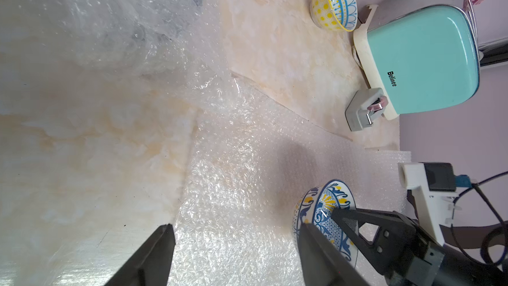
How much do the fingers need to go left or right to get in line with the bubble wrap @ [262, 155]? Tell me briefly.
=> Roughly 4.2cm to the right for the bubble wrap @ [262, 155].
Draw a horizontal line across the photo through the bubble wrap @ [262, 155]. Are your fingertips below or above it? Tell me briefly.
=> In the photo, the fingertips are below the bubble wrap @ [262, 155].
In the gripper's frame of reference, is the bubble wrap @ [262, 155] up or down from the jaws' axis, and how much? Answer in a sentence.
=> In the tool frame, the vertical correction needed to align with the bubble wrap @ [262, 155] is 7.0cm down.
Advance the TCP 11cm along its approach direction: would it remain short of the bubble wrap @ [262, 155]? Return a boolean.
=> True
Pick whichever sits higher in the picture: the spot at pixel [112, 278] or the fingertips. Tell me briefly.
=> In the picture, the fingertips appear higher than the spot at pixel [112, 278].
